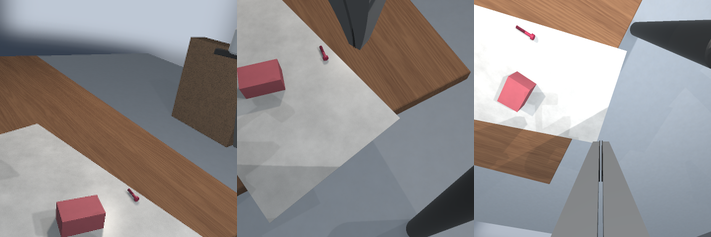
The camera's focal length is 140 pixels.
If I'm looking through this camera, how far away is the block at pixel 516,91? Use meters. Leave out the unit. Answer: 0.32
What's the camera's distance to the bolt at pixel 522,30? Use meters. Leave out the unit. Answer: 0.28
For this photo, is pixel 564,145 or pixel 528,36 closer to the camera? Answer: pixel 528,36
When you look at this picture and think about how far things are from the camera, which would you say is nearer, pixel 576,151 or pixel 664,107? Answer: pixel 664,107
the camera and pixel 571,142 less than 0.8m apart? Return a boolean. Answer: False
